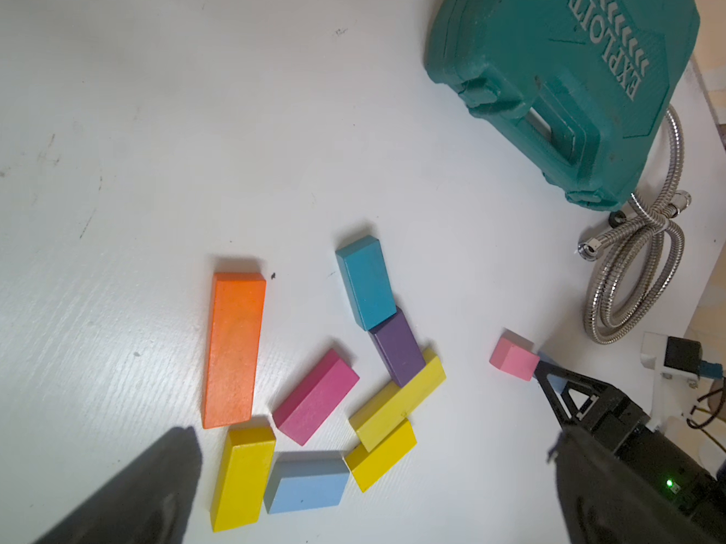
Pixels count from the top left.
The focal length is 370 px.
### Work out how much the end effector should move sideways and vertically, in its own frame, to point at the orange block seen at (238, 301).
The in-plane displacement from the gripper axis to the orange block seen at (238, 301) amounts to 82 mm to the left and 39 mm down.

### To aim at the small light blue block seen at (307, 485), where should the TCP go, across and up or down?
In its own frame, the gripper should go toward the small light blue block seen at (307, 485) by 52 mm to the left and 188 mm down.

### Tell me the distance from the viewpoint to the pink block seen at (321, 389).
From the viewpoint of this photo, the pink block seen at (321, 389) is 261 mm away.

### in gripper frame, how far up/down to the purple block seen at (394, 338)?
The TCP, moving up or down in the end effector's frame to center on the purple block seen at (394, 338), needs to go 106 mm down.

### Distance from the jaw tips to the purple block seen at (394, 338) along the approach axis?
Counting only the direction the gripper points, the purple block seen at (394, 338) is ahead of the jaw tips by 162 mm.

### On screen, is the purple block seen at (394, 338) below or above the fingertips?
In the image, the purple block seen at (394, 338) is above the fingertips.

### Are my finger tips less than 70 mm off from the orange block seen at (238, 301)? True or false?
False.

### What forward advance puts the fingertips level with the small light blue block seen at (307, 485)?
Counting only the direction the gripper points, the small light blue block seen at (307, 485) is ahead of the jaw tips by 104 mm.

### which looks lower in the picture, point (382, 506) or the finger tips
In the picture, point (382, 506) appears lower than the finger tips.

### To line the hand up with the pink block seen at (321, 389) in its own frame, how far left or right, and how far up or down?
In the gripper's own frame, pointing the fingers straight at the pink block seen at (321, 389) calls for a shift of 40 mm to the left and 119 mm down.

